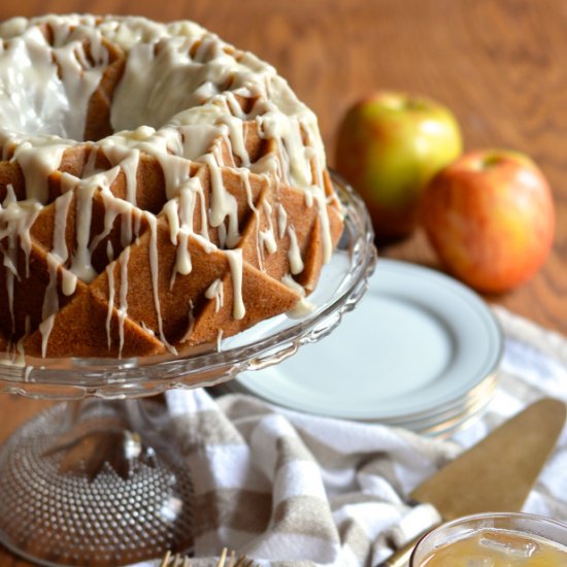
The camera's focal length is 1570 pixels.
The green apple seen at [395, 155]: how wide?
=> 8.6 cm
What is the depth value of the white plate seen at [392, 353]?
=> 82.7 cm
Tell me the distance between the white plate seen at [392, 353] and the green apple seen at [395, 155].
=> 16.2 cm
